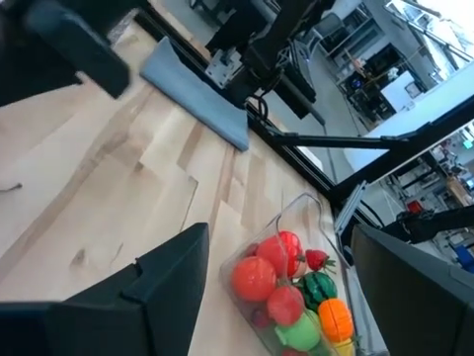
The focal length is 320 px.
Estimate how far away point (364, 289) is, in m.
0.096
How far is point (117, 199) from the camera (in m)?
0.348
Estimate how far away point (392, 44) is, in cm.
508.5
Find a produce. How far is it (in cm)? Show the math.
Position in the image: (253, 273)
Opposite edges: (231, 278), (276, 278)
Size in the image = 276 - 231 = 45 px
Actual size: about 5.4 cm
Distance from the camera = focal length * actual size / size in the image = 320 * 5.4 / 45 = 38.4 cm
